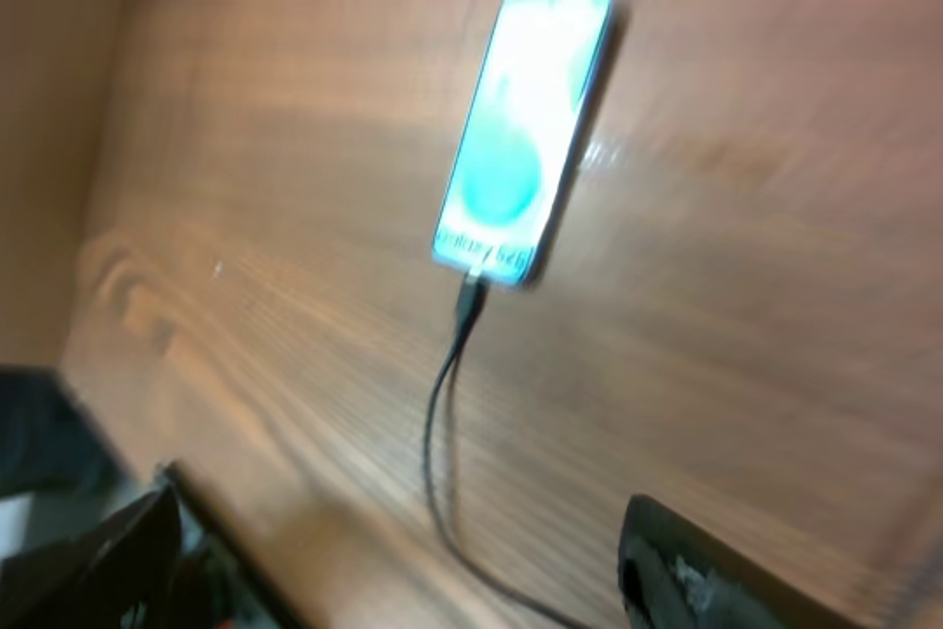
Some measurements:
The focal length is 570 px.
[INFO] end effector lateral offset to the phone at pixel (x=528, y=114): 6.6 cm to the right
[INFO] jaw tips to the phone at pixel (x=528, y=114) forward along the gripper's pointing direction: 24.2 cm
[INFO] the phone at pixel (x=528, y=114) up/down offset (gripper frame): 4.3 cm up
